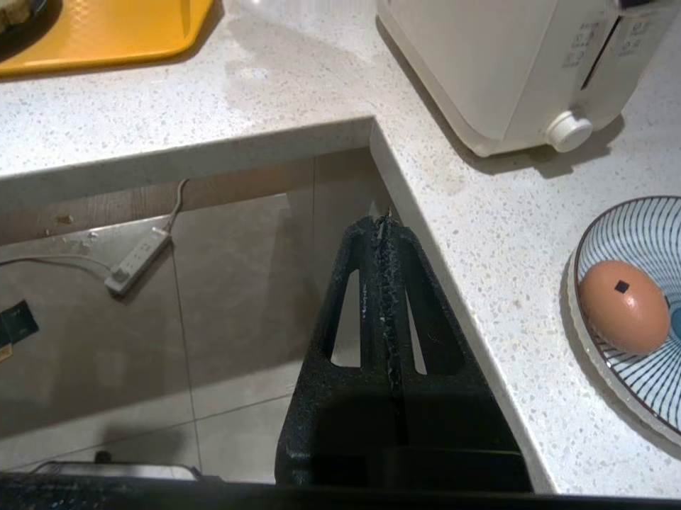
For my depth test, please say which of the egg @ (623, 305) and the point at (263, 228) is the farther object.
The point at (263, 228).
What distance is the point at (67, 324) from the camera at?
44.2in.
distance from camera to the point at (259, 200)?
54.0in.
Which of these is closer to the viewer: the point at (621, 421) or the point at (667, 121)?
The point at (621, 421).
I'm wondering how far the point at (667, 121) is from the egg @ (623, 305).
9.9in.
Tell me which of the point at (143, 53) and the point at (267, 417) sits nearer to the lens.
The point at (143, 53).
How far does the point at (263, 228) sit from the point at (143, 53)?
36.5in.
